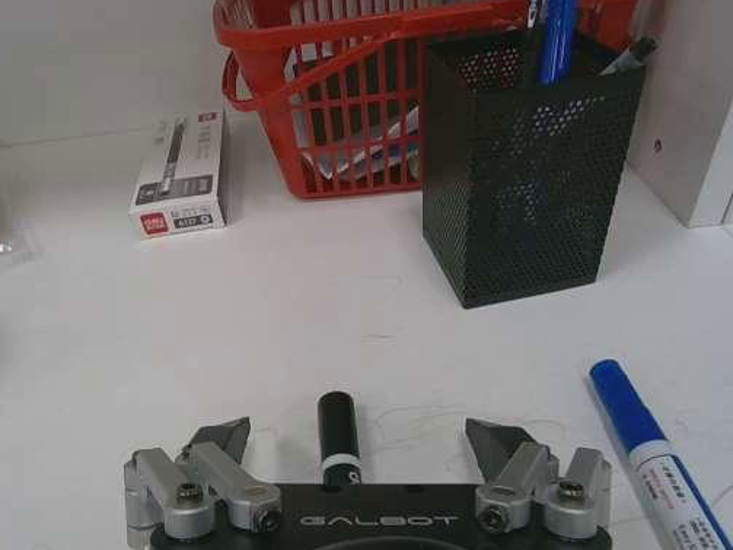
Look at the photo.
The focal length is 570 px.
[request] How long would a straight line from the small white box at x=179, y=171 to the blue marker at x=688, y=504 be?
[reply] approx. 13.5 inches
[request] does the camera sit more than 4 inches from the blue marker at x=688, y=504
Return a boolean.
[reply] true
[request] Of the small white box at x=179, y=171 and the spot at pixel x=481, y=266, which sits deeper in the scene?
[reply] the small white box at x=179, y=171
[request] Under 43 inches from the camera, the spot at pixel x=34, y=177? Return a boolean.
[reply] true
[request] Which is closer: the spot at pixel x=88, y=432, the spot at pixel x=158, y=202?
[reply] the spot at pixel x=88, y=432
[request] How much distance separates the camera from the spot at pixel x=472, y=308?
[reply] approx. 11.6 inches
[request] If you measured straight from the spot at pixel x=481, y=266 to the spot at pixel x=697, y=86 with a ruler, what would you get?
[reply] approx. 6.2 inches
